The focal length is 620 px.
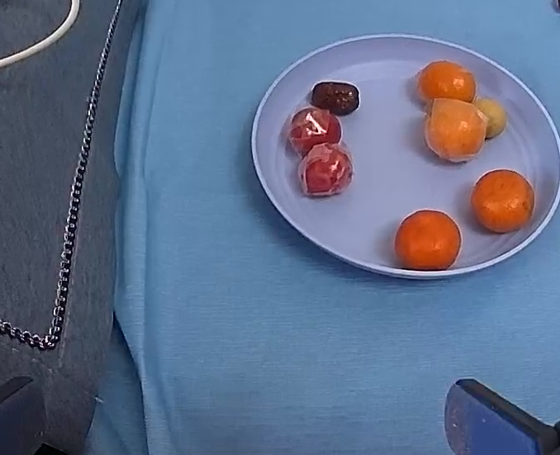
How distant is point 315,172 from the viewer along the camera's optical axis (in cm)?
36.6

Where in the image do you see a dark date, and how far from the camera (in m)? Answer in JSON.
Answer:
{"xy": [337, 96], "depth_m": 0.408}

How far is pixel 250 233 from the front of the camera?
36.8cm

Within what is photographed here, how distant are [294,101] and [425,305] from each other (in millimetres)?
166

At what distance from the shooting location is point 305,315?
0.339 m

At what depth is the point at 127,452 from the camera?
0.971ft

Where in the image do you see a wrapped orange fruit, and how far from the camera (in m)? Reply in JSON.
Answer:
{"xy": [453, 130], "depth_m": 0.371}

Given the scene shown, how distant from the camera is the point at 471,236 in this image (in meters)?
0.356

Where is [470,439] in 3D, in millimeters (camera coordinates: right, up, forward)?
(42, -46, 125)

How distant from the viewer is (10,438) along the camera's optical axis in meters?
0.114

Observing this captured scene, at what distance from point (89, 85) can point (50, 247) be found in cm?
13.5

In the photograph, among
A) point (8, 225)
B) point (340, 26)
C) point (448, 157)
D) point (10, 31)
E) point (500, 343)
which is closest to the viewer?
point (8, 225)

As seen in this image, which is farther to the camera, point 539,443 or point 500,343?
point 500,343

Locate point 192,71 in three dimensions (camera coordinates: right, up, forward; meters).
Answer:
(-0.065, 0.117, 0.448)

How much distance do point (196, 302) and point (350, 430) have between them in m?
0.111

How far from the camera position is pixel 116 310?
0.329 metres

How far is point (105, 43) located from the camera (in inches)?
16.50

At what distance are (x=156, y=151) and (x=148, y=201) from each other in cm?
4.2

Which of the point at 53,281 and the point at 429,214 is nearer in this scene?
the point at 53,281

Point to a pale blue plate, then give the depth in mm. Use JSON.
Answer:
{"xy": [290, 212], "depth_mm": 369}

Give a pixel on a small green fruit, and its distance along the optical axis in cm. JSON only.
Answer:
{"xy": [491, 114], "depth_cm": 38.8}
